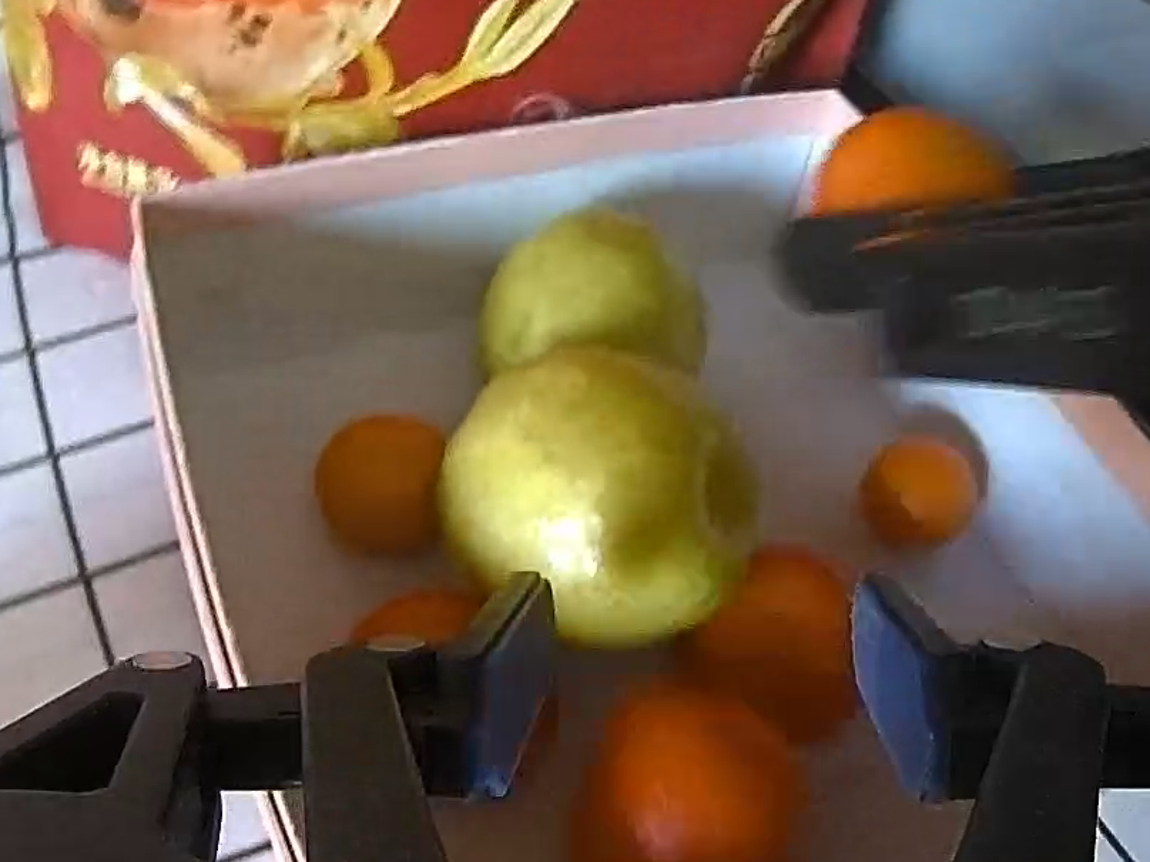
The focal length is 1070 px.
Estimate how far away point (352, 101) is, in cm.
24.8
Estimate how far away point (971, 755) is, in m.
0.096
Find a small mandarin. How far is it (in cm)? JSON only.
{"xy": [382, 462], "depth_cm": 23.0}
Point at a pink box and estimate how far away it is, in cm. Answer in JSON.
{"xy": [304, 301], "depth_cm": 25.0}
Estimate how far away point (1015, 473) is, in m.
0.271
